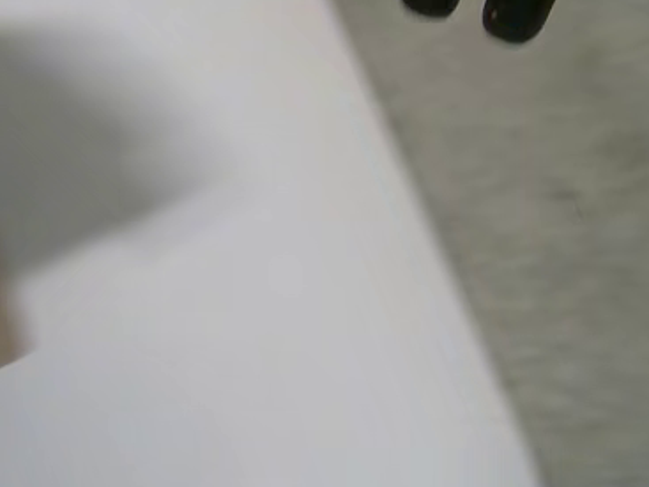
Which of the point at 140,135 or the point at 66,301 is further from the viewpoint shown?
the point at 140,135

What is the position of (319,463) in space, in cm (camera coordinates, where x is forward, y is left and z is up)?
(31.5, 0.3, -9.5)

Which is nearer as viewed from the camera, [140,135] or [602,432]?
[140,135]

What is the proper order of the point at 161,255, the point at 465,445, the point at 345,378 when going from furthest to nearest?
1. the point at 465,445
2. the point at 345,378
3. the point at 161,255

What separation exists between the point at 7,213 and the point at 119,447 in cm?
7.8

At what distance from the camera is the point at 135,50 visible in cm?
28.4

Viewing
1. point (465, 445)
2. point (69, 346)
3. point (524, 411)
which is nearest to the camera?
point (69, 346)

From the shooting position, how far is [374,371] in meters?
0.401

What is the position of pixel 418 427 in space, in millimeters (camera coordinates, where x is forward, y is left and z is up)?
(432, -54, -108)

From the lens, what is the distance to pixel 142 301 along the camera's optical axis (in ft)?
0.785

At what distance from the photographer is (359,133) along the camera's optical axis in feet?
1.702

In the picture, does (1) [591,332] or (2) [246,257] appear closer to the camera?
(2) [246,257]

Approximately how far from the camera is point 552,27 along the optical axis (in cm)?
52.9

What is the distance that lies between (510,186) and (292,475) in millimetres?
351

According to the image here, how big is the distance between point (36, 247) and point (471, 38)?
430mm

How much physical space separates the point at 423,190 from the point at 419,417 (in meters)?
0.215

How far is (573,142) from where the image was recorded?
1.800 feet

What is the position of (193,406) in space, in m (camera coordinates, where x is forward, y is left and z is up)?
(0.248, 0.047, -0.058)

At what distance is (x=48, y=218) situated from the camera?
0.210m

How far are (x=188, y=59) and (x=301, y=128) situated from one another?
0.110 m

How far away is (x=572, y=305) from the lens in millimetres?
584

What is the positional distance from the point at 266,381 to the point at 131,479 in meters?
0.091

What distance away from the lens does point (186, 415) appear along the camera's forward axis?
0.244 meters
